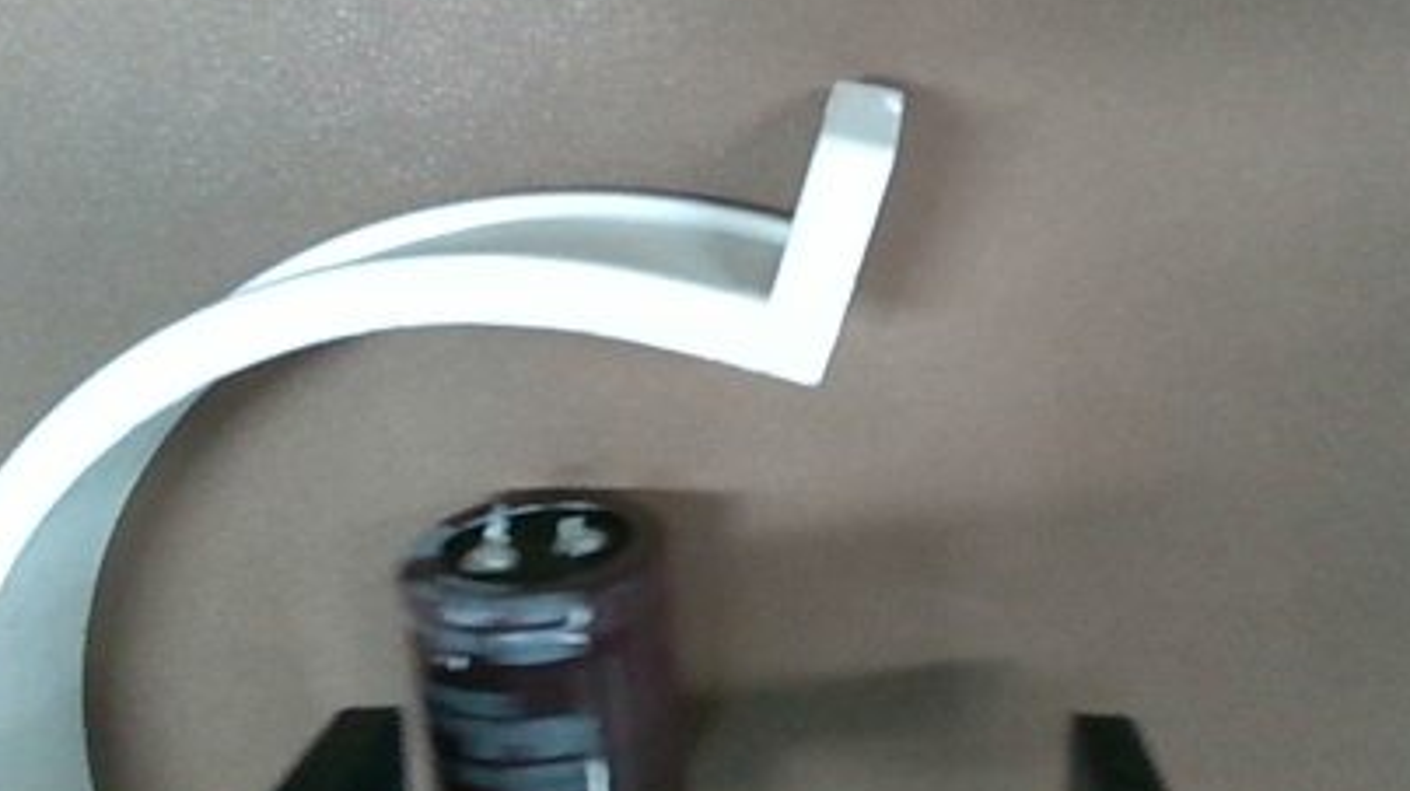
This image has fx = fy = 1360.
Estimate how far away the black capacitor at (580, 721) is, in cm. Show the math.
True span: about 2.6 cm
Edge pixels: (432, 744), (681, 706)
Span in the image = sqrt((681 - 432)^2 + (744 - 706)^2) = 252 px
Distance = focal length * true span / span in the image = 1360 * 2.6 / 252 = 14.0 cm
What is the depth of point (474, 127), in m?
0.16
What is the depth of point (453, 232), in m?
0.15
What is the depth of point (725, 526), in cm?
16.6
